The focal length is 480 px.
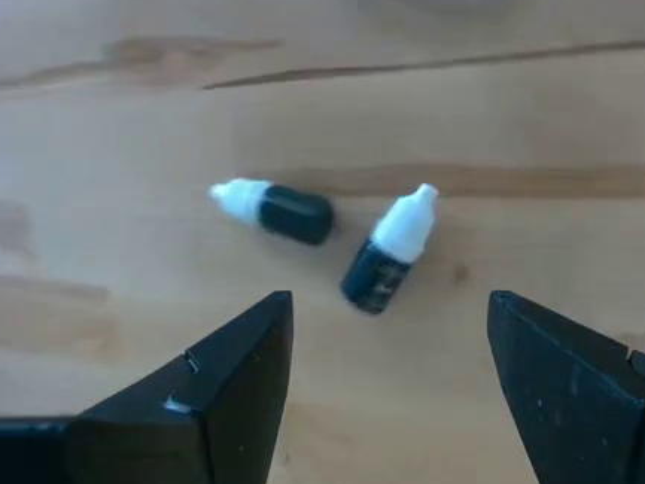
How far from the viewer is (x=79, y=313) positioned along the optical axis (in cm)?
25.9

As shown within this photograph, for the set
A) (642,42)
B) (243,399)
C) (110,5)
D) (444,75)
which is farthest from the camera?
(110,5)

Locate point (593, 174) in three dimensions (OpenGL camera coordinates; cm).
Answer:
(8.5, 2.1, -14.5)

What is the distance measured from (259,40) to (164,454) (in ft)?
0.543

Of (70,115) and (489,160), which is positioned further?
(70,115)

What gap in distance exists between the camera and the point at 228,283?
21.4cm

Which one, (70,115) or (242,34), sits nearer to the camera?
(242,34)

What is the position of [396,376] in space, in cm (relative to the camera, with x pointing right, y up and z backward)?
(2.9, -5.2, -18.9)

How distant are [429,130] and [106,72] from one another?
14.7 cm

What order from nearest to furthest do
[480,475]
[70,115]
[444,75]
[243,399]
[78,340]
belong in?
[243,399], [444,75], [480,475], [70,115], [78,340]

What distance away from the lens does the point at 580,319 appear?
0.155 m

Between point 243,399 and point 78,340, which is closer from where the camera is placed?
point 243,399

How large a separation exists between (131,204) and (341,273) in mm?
106

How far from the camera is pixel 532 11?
14.3cm

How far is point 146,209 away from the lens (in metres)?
0.225

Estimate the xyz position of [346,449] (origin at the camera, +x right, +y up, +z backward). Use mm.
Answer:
(10, -88, -206)

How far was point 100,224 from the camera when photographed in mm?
239

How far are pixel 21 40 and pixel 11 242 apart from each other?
10.4 centimetres

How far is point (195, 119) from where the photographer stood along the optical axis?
8.02 inches

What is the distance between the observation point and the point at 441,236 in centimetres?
17.0

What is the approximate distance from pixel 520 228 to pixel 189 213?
0.447ft

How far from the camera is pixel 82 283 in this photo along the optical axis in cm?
25.3

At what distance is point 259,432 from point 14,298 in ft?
0.831
